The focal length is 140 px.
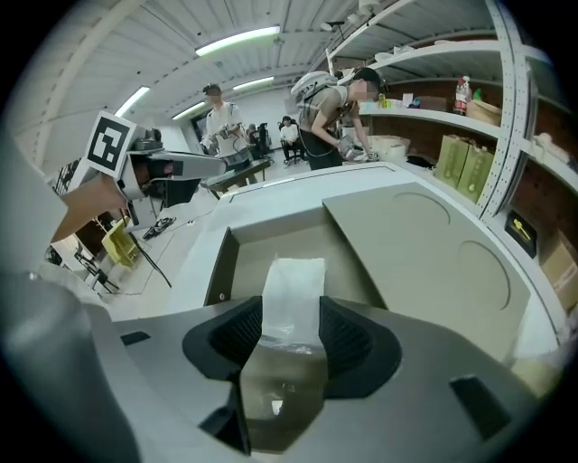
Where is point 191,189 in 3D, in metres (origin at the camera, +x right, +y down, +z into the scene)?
(-0.153, -0.067, 0.184)

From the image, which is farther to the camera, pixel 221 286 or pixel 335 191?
pixel 335 191

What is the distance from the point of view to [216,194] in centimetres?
150.3

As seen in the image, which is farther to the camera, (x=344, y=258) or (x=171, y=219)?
(x=171, y=219)

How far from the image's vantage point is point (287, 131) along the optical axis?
2.913m

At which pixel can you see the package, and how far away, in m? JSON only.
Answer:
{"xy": [293, 284], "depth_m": 0.139}

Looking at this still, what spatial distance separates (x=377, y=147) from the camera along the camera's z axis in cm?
109.0

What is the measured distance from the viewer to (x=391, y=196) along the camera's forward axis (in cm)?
16.4

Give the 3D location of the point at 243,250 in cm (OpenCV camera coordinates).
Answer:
(-7.1, 2.8, 20.5)

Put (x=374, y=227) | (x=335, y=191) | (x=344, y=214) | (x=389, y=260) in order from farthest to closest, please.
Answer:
1. (x=335, y=191)
2. (x=344, y=214)
3. (x=374, y=227)
4. (x=389, y=260)

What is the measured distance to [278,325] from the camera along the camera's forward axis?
0.358 feet

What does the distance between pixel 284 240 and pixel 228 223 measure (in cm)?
15.1

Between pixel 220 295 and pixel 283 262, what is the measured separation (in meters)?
0.082

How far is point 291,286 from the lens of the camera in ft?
0.454

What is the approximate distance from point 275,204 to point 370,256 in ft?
0.780

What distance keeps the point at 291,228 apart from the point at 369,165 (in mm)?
392

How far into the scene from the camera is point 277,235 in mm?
212

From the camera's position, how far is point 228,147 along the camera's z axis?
4.633ft
